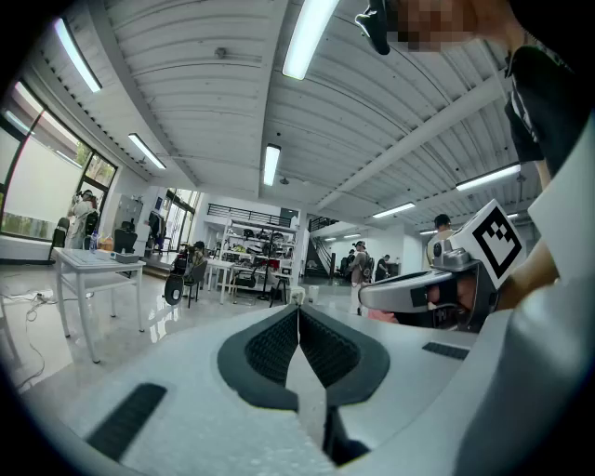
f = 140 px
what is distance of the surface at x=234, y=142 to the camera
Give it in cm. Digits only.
210.3

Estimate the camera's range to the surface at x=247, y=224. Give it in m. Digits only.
3.785

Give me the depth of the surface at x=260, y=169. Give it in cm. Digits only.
270.3

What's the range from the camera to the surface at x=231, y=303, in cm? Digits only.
253.9

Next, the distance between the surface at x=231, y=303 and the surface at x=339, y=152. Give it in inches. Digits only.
138.0

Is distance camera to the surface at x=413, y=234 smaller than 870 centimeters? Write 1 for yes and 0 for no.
1

